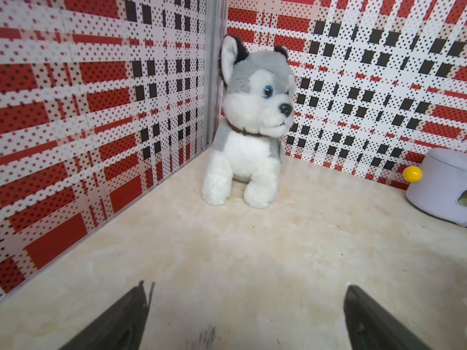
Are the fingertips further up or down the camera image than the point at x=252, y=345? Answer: up
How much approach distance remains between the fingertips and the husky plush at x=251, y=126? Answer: 8.7in
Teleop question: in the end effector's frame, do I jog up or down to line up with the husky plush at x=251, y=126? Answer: up
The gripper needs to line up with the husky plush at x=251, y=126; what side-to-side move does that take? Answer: 0.5in to the right
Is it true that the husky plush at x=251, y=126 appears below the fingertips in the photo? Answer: no
